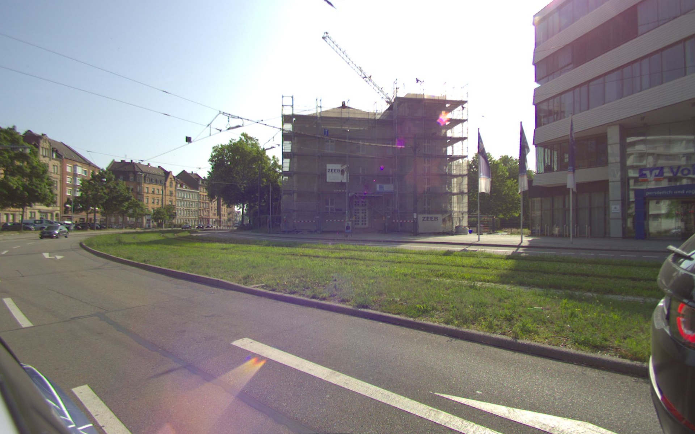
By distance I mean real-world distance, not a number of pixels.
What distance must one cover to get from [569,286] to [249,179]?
62.2m

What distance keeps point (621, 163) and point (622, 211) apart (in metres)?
3.39

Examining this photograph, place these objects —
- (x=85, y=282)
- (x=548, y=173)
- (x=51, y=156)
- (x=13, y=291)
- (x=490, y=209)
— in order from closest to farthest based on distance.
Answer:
(x=13, y=291)
(x=85, y=282)
(x=548, y=173)
(x=490, y=209)
(x=51, y=156)

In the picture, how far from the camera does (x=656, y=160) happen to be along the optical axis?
26.7m

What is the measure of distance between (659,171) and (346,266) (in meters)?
28.1

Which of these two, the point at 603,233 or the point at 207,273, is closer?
the point at 207,273

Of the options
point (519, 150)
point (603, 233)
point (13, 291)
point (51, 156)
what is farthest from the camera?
point (51, 156)

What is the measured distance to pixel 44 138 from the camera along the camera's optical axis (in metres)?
77.9

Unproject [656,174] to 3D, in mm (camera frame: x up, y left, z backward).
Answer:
(2940, -22966, -26400)

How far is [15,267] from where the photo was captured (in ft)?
43.0

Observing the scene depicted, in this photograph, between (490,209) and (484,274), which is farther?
(490,209)

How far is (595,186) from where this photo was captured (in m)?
30.0

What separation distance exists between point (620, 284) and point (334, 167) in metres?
33.4

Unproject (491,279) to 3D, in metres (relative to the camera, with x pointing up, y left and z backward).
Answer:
(-1.39, -3.32, -8.06)

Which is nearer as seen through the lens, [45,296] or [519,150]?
[45,296]

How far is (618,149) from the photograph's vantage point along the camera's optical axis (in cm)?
2645

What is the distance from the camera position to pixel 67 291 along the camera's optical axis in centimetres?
812

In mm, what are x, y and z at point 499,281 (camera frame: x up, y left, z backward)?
(-1415, -3474, -7988)

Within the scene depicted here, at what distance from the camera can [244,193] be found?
203 ft

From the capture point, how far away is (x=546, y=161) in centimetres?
3257

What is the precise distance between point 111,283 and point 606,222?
1343 inches

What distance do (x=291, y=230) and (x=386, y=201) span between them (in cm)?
1128

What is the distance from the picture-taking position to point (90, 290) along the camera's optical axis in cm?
812
